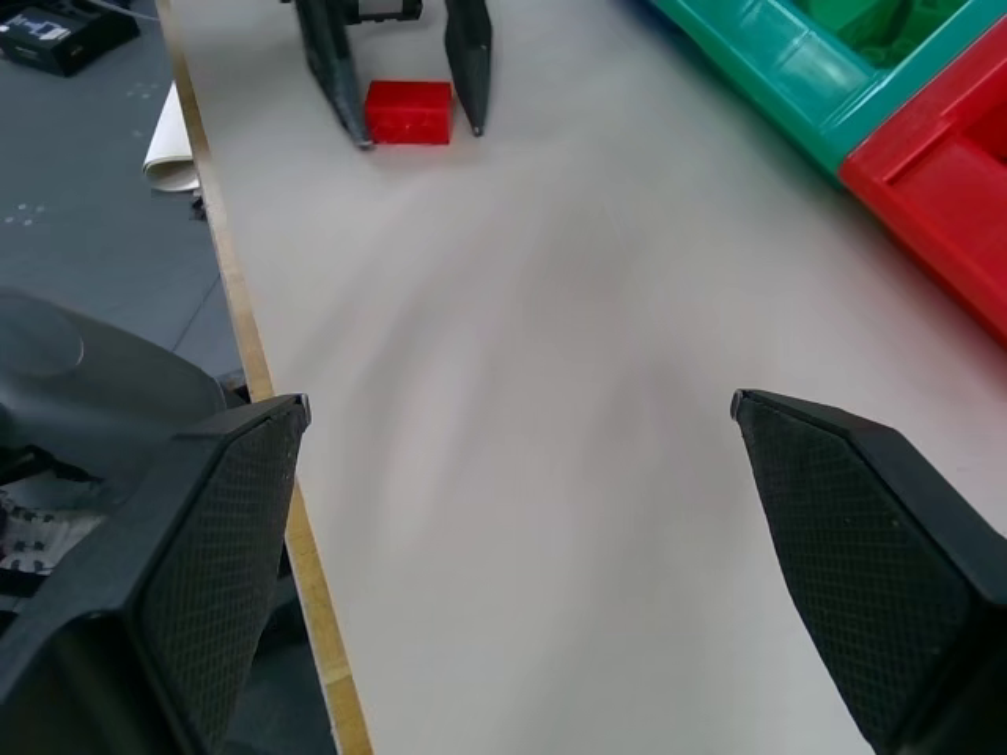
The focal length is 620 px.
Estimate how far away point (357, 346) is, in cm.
19.5
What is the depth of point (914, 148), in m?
0.178
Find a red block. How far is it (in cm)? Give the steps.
Pixel: (406, 110)
Opposite edges: (365, 112), (450, 112)
Size in the image = 450 - 365 = 85 px
Actual size ≈ 3.2 cm
Depth = focal length * actual size / size in the image = 620 * 3.2 / 85 = 23.3 cm
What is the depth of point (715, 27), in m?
0.227
